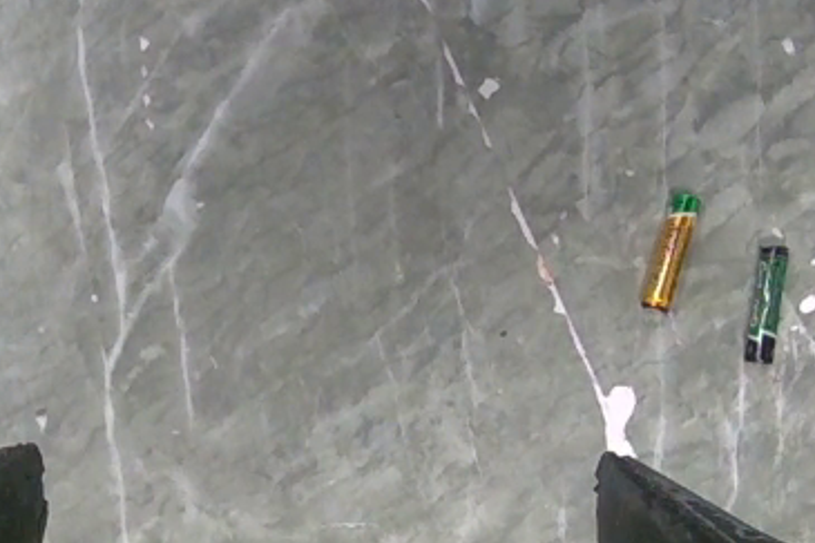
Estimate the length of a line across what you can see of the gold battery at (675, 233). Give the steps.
Actual span ≈ 4.3 cm
Opposite edges: (652, 307), (689, 192)
Span in the image = √((689 - 652)² + (307 - 192)²) = 121 px
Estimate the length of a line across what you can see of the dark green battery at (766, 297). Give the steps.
Actual span ≈ 4.1 cm
Opposite edges: (757, 360), (774, 247)
Span in the image = √((774 - 757)² + (360 - 247)²) = 114 px
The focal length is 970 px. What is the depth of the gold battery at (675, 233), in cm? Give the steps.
Distance = focal length · actual span / span in the image = 970 · 4.3 / 121 = 34.5 cm
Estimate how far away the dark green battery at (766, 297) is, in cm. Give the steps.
Distance = focal length · actual span / span in the image = 970 · 4.1 / 114 = 34.9 cm
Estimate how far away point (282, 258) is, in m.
0.36
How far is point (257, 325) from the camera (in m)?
0.36
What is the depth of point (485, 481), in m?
0.36
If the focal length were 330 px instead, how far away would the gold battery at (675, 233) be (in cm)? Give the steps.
Distance = focal length · actual span / span in the image = 330 · 4.3 / 121 = 11.7 cm
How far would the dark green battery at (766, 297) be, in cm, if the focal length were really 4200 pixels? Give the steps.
Distance = focal length · actual span / span in the image = 4200 · 4.1 / 114 = 151.1 cm
